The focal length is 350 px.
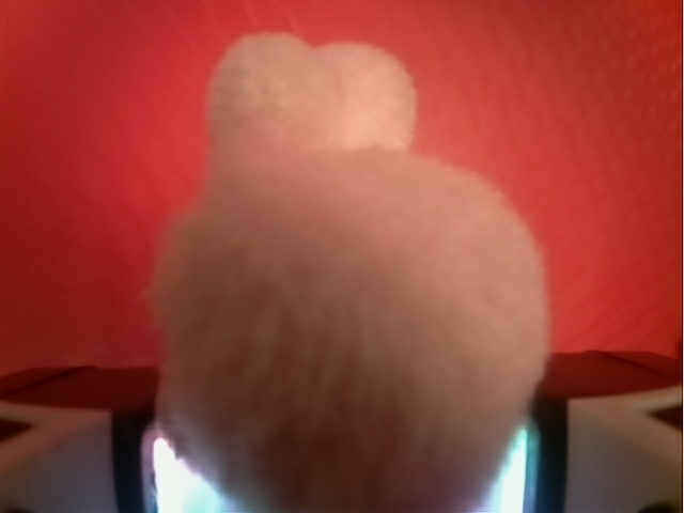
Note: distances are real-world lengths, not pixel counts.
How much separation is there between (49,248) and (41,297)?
0.017 m

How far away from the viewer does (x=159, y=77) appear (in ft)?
0.360

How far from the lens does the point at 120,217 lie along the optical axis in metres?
0.113

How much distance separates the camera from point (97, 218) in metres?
0.112

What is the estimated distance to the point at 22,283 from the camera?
11.1 centimetres

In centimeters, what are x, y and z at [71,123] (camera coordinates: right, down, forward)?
(-8.2, -4.5, 10.8)

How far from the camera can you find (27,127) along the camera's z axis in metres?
0.106

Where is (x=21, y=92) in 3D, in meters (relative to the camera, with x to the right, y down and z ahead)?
(-0.100, -0.056, 0.104)

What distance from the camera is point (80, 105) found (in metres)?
0.108

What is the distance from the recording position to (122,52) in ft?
0.352

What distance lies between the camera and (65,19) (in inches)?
4.08

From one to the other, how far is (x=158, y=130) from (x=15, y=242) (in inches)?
2.40

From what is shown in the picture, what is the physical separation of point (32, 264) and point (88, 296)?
0.071ft

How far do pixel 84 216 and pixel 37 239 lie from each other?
18 mm

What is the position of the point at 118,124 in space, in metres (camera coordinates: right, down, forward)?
(-0.067, -0.044, 0.110)

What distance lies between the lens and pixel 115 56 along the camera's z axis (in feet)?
0.352
